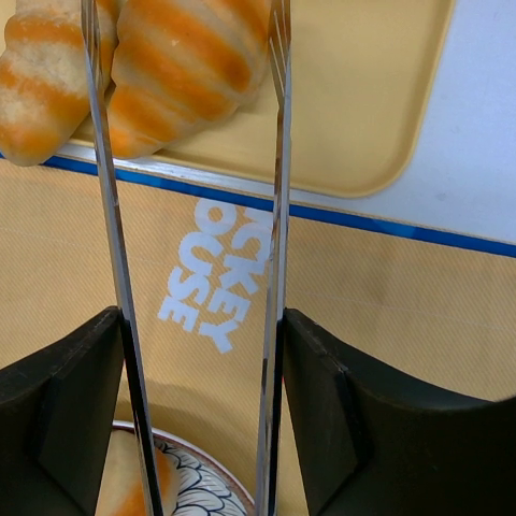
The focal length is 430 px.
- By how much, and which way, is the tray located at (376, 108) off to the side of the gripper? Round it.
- Right 10 cm.
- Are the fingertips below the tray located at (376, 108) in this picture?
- Yes.
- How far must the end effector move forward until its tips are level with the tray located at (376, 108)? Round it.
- Around 14 cm.
